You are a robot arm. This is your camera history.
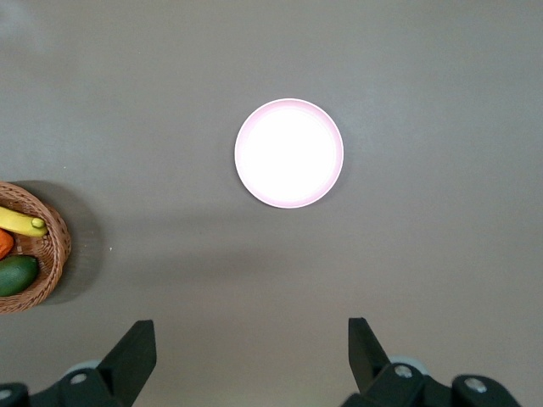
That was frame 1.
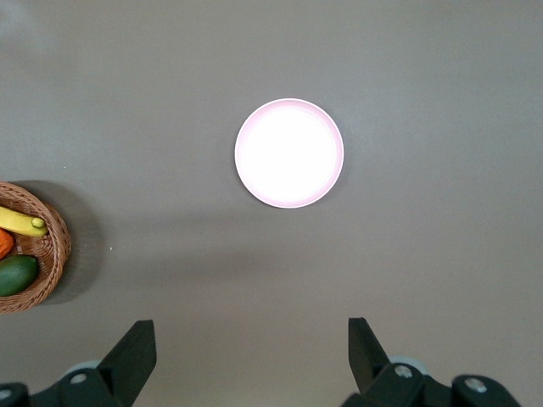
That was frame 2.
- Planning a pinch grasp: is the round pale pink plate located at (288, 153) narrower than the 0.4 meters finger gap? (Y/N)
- Y
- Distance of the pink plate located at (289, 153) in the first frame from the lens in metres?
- It's 0.600 meters away.
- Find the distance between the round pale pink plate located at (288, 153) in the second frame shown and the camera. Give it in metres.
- The depth is 0.600 meters.
